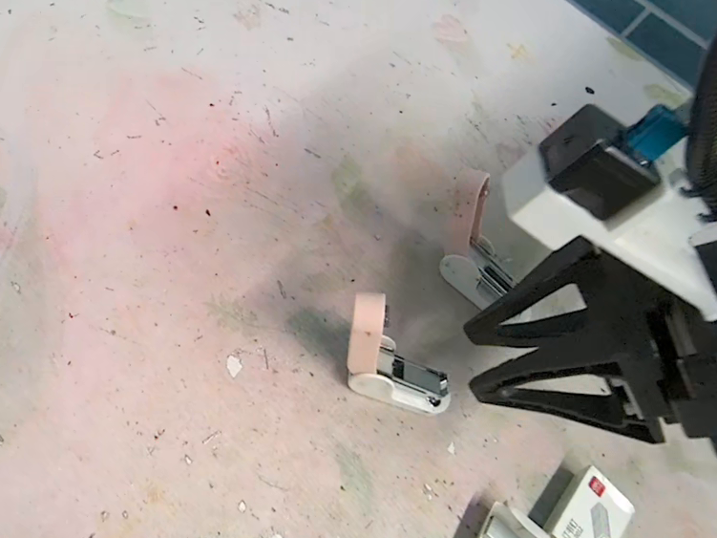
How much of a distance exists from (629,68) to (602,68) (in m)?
0.032

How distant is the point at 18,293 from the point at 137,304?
0.071m

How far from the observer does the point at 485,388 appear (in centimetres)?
38.6

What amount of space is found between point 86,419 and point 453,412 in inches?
8.84

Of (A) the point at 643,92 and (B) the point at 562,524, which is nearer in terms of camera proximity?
(B) the point at 562,524

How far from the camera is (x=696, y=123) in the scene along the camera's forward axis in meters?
0.261

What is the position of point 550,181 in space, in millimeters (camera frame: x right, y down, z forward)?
(70, -33, 289)

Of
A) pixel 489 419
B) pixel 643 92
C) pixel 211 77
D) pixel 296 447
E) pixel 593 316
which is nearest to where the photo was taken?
pixel 593 316

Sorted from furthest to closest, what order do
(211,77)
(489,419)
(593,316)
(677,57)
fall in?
(677,57) > (211,77) > (489,419) > (593,316)

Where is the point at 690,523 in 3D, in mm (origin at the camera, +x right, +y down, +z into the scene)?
(186, 141, 479)

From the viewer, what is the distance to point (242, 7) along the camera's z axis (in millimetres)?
527

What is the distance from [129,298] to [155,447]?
0.272ft

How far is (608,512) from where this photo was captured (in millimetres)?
435

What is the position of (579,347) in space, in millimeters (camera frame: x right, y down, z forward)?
(93, 33, 345)

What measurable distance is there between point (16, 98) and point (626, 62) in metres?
0.571

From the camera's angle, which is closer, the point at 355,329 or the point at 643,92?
the point at 355,329

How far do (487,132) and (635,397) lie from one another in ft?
0.954

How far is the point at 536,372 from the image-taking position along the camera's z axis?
0.372 metres

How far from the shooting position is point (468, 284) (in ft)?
1.606

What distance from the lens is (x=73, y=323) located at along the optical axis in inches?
13.53

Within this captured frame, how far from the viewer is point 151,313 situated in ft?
1.211

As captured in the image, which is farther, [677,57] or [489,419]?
[677,57]

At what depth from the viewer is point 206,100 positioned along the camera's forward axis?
0.464 meters
